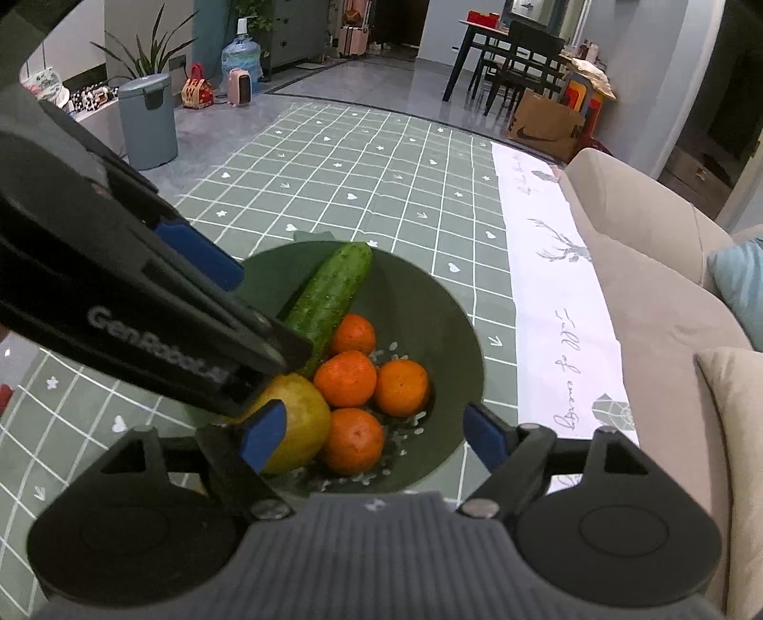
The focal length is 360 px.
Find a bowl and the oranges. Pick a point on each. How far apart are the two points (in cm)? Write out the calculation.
Bowl: pixel (448, 325), depth ≈ 25.7 cm
Oranges: pixel (346, 379), depth ≈ 23.9 cm
Gap across the image ≈ 8.2 cm
Depth gap = 25.7 − 23.9 = 1.8 cm
Straight-line distance = √(gap across the image² + depth gap²) = √(8.2² + 1.8²) = 8.4 cm
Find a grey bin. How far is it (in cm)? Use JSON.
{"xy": [148, 119], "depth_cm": 105.0}
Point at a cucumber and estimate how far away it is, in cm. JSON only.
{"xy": [329, 296], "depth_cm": 24.8}
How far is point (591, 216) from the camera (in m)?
0.62
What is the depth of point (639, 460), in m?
0.06
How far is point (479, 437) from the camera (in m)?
0.11
